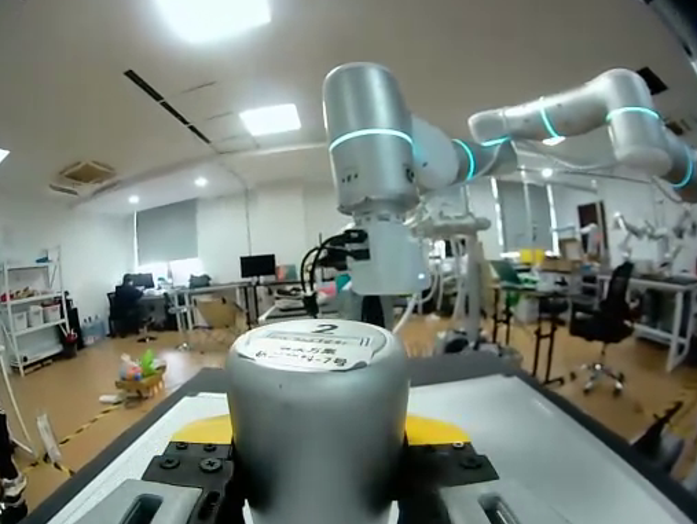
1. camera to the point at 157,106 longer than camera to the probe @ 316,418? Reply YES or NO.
YES
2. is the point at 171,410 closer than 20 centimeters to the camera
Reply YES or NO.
NO
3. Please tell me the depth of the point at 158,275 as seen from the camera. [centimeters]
461.7 centimeters
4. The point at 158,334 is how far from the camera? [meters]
4.145 meters
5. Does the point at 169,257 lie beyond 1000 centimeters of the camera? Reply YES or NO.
NO
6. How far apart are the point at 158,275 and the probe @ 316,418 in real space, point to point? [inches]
226.9 inches
